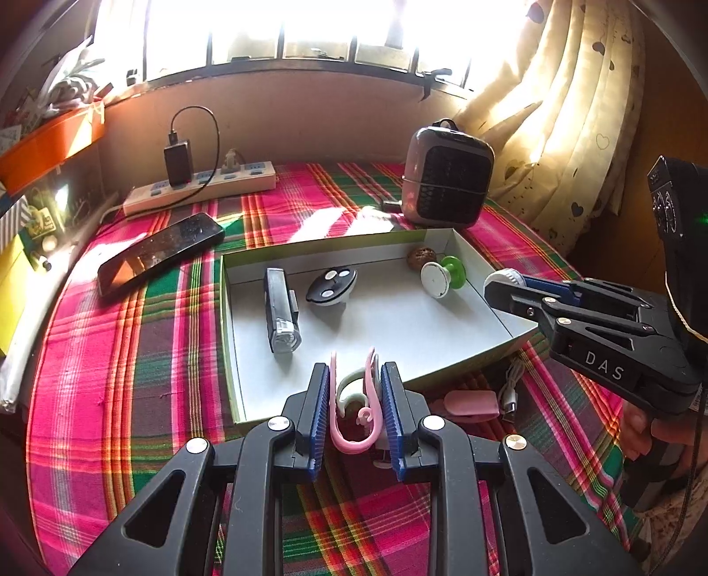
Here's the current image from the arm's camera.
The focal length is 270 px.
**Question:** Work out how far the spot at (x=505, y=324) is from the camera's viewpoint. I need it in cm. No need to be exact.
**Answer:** 24

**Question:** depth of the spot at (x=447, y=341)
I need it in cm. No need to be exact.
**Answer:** 22

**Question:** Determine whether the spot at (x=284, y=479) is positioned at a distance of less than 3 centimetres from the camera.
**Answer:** no

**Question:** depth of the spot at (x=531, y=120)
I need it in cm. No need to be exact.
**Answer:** 45

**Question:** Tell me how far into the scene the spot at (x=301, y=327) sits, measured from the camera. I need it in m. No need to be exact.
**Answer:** 0.21

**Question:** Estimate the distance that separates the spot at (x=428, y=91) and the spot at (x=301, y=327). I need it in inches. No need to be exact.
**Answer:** 22

